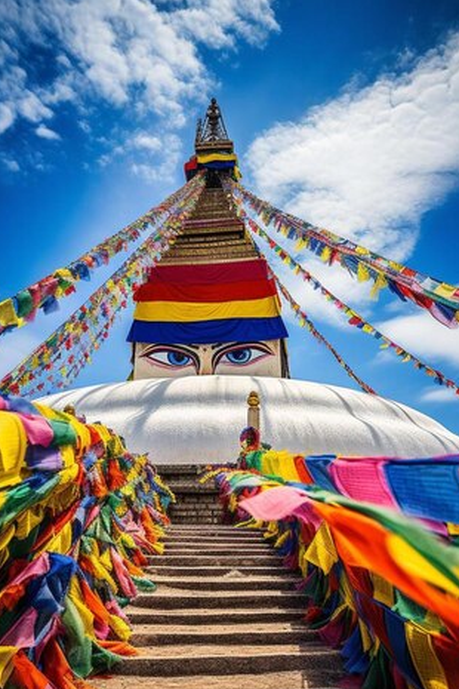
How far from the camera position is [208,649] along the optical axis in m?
2.83

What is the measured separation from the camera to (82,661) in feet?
7.49

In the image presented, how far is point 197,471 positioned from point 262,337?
22.0 ft

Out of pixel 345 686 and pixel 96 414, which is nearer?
pixel 345 686

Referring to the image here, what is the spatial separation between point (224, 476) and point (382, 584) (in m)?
5.05

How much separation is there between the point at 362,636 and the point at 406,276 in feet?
11.9

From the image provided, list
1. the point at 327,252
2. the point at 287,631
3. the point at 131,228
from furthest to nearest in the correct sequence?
1. the point at 131,228
2. the point at 327,252
3. the point at 287,631

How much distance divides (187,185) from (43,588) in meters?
15.7

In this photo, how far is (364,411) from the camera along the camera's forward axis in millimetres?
11585

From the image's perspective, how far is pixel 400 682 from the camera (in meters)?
2.04

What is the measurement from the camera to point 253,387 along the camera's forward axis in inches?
450

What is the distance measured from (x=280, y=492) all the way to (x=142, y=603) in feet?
8.19

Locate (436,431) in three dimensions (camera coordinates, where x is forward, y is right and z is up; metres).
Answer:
(11.72, 5.38, -2.30)

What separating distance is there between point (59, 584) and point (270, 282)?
13957mm

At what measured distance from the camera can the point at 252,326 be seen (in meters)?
14.7

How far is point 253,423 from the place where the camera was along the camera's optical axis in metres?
8.48

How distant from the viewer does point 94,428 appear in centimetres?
291

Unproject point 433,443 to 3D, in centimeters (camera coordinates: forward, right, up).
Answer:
(1059, 480, -236)

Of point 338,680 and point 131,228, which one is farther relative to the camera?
point 131,228

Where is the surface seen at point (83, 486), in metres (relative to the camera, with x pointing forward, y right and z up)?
(2.83, -0.97, -0.94)

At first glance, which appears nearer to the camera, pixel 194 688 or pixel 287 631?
pixel 194 688

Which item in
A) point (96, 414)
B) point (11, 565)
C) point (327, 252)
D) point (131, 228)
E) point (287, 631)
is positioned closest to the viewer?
point (11, 565)

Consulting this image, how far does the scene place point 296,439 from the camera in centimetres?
966
